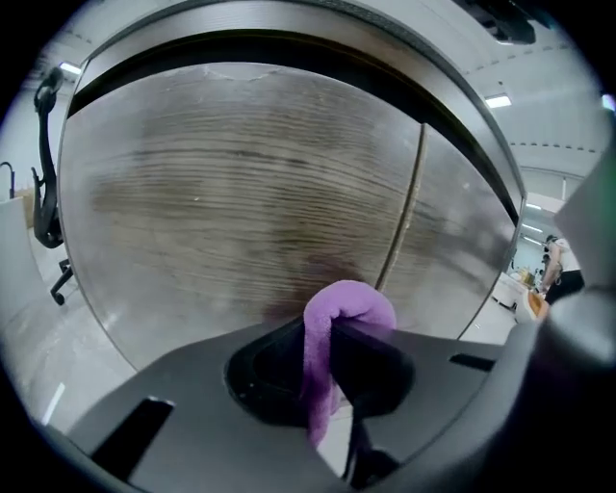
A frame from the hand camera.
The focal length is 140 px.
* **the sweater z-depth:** sweater not visible
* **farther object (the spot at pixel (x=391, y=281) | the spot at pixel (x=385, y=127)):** the spot at pixel (x=391, y=281)
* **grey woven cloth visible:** false
